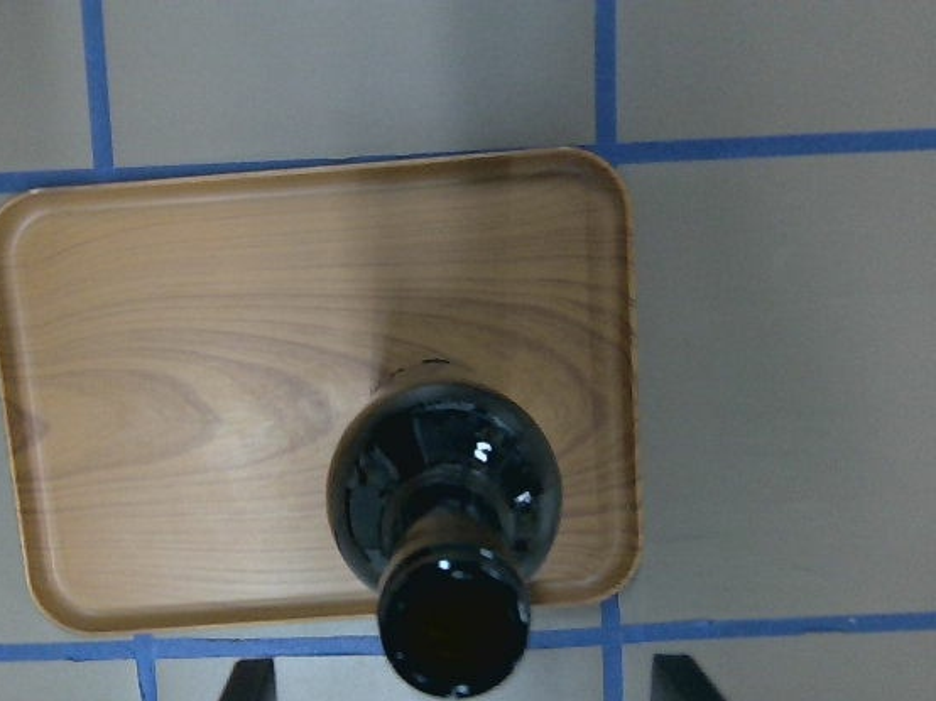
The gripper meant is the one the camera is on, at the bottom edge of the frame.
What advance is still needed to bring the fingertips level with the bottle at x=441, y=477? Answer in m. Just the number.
0.048
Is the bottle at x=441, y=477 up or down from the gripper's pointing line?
up
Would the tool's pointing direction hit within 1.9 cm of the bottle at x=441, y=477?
No.
